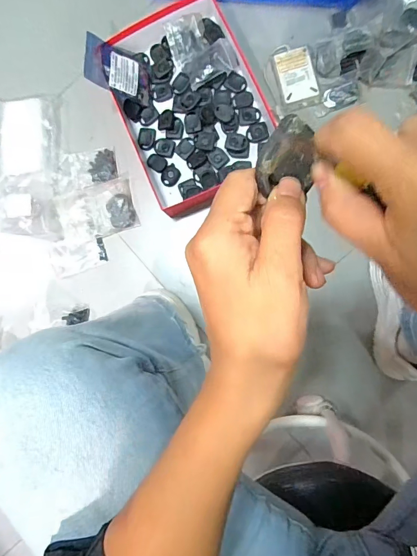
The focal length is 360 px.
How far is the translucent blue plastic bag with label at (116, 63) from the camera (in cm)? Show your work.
Opposite edges: (87, 32), (146, 103)
Actual size ≈ 16.5 cm
Size in pixels = √((146 - 87)² + (103 - 32)²) = 92 px
Depth = focal length × actual size / size in pixels = 360 × 16.5 / 92 = 64.6 cm
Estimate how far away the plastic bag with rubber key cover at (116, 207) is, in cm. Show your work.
Opposite edges: (105, 183), (120, 232)
Actual size ≈ 9.6 cm
Size in pixels = √((120 - 105)² + (232 - 183)²) = 51 px
Depth = focal length × actual size / size in pixels = 360 × 9.6 / 51 = 67.8 cm
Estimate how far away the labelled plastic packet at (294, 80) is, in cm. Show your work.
Opposite edges: (283, 46), (299, 110)
Actual size ≈ 11.5 cm
Size in pixels = √((299 - 283)² + (110 - 46)²) = 66 px
Depth = focal length × actual size / size in pixels = 360 × 11.5 / 66 = 62.7 cm
